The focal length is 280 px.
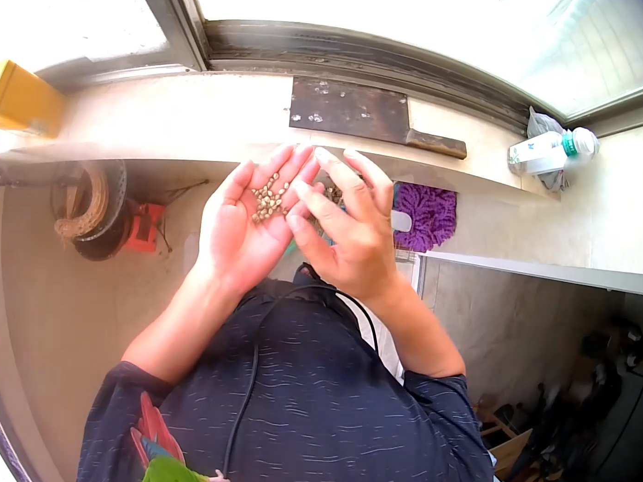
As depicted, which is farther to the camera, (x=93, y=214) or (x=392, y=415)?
(x=93, y=214)

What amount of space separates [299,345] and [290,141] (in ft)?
0.96

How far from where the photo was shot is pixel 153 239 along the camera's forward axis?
51.67 inches

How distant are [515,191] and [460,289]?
4.092 feet

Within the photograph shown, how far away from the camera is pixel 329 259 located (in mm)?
277

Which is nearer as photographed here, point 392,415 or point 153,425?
point 153,425

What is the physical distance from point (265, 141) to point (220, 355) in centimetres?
32.0

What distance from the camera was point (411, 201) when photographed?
91.0 centimetres

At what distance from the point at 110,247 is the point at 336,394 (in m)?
1.20

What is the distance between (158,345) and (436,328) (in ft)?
1.13

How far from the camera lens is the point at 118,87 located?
352mm

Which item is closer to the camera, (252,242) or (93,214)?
(252,242)

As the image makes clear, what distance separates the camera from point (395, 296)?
0.30m

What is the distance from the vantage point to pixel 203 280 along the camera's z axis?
26.3 cm

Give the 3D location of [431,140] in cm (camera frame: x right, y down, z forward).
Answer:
(18.4, -16.0, 41.2)

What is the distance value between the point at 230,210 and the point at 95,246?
43.37 inches

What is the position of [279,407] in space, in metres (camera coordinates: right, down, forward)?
(-0.036, 0.165, 0.241)

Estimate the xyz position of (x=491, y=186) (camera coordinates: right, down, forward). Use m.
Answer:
(0.531, -0.163, 0.741)

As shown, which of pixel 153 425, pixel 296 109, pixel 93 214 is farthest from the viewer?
pixel 93 214

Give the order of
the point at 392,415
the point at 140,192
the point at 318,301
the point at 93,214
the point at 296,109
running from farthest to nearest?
the point at 140,192 > the point at 93,214 > the point at 318,301 > the point at 296,109 > the point at 392,415

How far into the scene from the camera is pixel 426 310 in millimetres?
329

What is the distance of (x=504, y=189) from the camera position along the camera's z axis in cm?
68.5

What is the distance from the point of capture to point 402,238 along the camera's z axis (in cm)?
97.1
